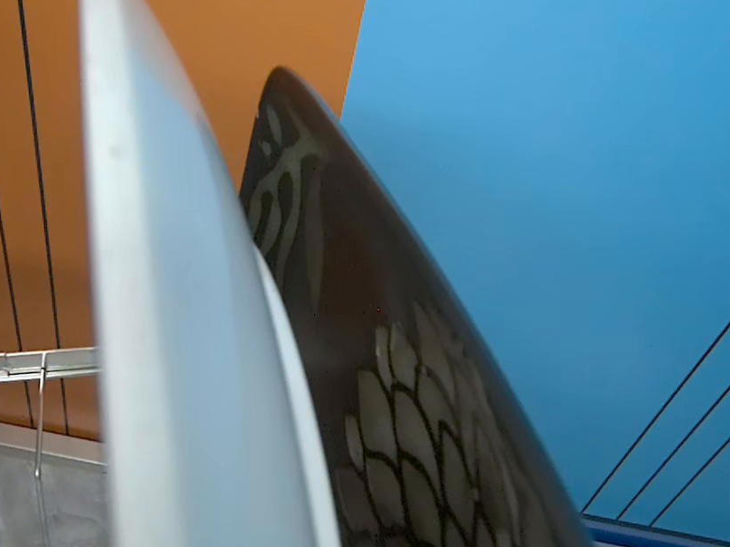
(1) How do point (575, 216) and point (656, 64) compare, which is closer to the camera?
Solution: point (656, 64)
(2) point (644, 180) further than 20 inches from cam
Write 1 for yes and 0 for no.
Solution: 0
(3) Is point (453, 235) or is point (697, 56) the farther one from the camera?
Solution: point (453, 235)
(4) Tell me the distance between point (575, 216) and point (656, 64). Report lengths in inches.
Solution: 4.1 inches
